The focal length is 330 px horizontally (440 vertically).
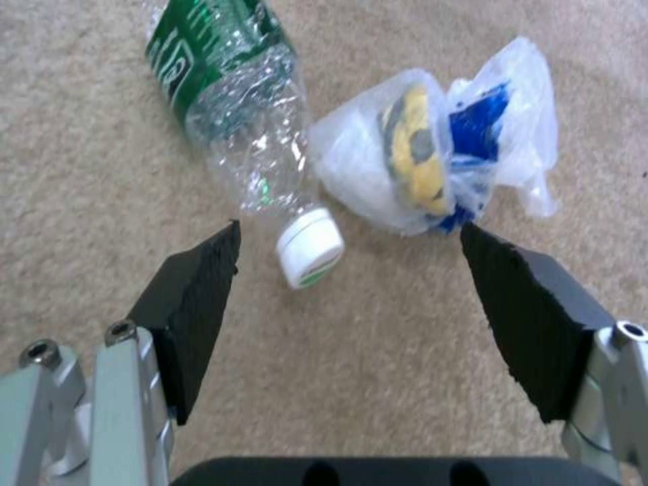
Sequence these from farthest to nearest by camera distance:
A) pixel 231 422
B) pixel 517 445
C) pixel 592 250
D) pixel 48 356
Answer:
pixel 592 250 → pixel 517 445 → pixel 231 422 → pixel 48 356

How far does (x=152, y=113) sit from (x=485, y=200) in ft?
0.693

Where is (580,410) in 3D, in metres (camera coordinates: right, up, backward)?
(0.064, -0.032, -0.082)

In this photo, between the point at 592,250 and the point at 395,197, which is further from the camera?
the point at 592,250

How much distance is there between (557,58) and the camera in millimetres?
356

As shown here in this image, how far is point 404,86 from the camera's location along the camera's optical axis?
0.184 m

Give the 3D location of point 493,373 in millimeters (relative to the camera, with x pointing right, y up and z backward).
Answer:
(106, -62, -205)

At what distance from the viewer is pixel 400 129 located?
0.587 ft

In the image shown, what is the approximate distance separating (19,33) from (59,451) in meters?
0.223

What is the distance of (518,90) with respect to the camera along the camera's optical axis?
0.198 meters

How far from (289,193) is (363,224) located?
0.201 feet

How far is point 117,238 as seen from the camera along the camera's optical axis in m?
0.175

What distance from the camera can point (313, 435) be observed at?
0.168 m

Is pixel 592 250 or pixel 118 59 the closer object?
pixel 118 59

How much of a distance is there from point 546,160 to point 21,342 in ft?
1.016

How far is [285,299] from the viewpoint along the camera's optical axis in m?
0.188

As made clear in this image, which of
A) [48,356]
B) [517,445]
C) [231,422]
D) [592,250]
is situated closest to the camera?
[48,356]

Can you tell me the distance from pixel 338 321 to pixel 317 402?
36 millimetres

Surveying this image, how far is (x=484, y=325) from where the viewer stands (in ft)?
0.708

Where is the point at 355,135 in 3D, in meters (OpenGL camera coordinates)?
(0.017, 0.044, -0.183)

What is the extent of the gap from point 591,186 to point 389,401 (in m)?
0.257

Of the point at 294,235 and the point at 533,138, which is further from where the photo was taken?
the point at 533,138

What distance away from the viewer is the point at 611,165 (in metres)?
0.315
